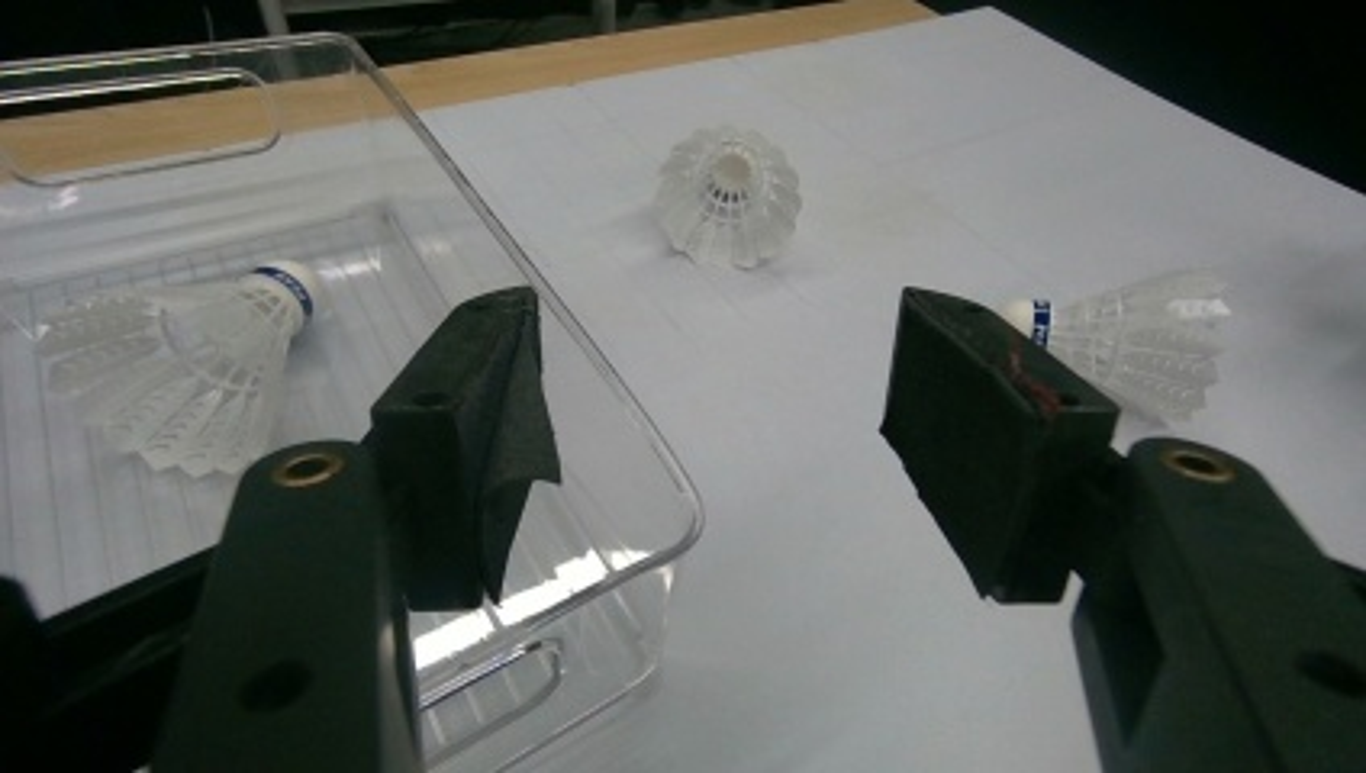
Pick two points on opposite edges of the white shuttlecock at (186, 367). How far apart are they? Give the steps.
Real span ≈ 5.8 cm
Endpoints: (172, 287), (204, 471)
Span in the image = sqrt((204 - 172)^2 + (471 - 287)^2) = 187 px
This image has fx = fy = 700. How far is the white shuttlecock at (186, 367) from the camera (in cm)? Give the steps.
Depth = focal length * real span / span in the image = 700 * 5.8 / 187 = 21.7 cm
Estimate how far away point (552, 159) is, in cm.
36.8
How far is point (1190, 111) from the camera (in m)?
0.543
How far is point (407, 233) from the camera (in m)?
0.311
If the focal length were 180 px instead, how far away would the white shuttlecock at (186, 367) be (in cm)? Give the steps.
Depth = focal length * real span / span in the image = 180 * 5.8 / 187 = 5.6 cm
